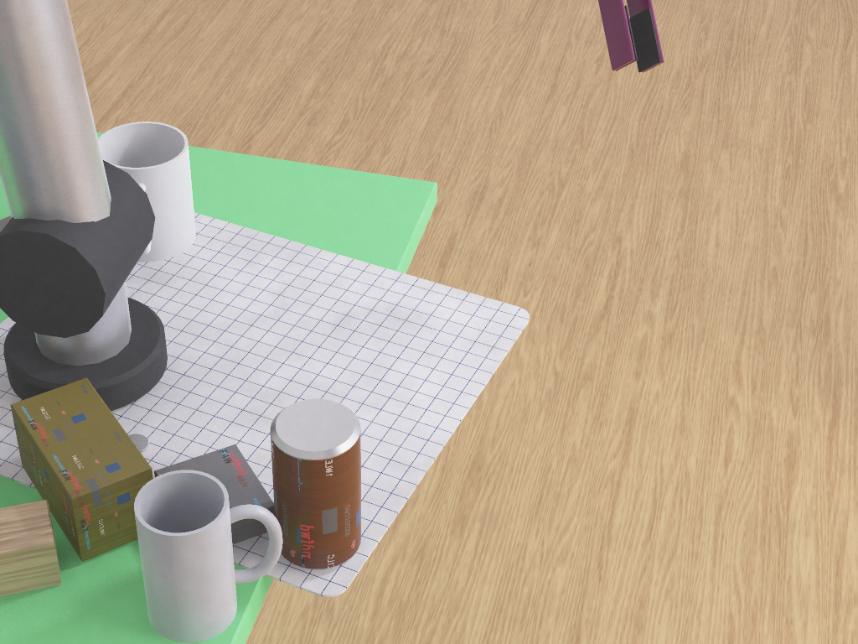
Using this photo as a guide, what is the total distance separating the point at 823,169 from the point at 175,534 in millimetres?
2412

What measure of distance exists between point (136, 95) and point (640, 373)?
4.587 ft

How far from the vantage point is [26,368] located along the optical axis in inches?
49.84

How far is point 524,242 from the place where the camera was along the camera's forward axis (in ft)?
9.55

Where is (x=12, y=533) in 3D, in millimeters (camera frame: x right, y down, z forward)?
(-308, 156, 1100)

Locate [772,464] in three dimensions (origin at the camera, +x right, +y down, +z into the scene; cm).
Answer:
(55.8, 23.2, 242.2)

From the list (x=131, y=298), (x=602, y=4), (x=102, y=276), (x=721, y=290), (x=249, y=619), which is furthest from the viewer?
(x=721, y=290)

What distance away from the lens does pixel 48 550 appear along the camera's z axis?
3.602ft

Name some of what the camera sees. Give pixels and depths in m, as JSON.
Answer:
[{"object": "box", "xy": [81, 465], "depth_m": 1.125}]

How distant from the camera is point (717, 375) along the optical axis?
2.60 metres

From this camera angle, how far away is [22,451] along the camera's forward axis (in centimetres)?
120.0

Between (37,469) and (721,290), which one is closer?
(37,469)

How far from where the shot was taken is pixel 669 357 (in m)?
2.64

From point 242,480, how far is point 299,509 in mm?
96

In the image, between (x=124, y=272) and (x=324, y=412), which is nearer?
(x=324, y=412)

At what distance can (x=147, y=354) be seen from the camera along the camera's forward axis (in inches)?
50.60

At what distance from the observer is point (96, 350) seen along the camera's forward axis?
49.83 inches

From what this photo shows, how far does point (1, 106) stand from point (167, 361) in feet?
0.99
